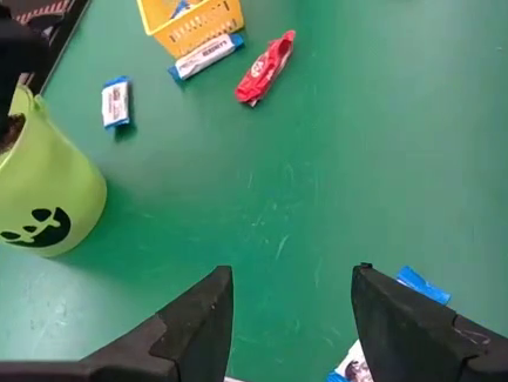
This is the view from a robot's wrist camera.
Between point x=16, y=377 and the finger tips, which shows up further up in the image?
The finger tips.

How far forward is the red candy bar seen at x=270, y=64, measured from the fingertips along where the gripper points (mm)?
317 mm.

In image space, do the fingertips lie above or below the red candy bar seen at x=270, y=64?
Below.

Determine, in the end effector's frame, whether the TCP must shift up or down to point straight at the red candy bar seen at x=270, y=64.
Up.

